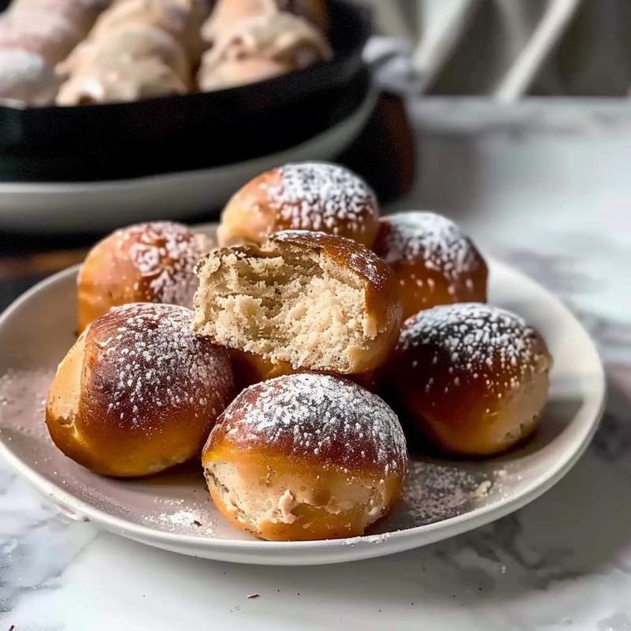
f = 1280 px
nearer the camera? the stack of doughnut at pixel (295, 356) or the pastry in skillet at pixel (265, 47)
the stack of doughnut
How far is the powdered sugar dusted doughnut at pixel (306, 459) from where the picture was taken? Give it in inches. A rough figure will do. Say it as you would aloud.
fifteen inches
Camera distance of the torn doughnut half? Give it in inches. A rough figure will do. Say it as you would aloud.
seventeen inches
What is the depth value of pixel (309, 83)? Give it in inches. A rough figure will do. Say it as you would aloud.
twenty-five inches
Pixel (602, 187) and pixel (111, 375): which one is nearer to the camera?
pixel (111, 375)
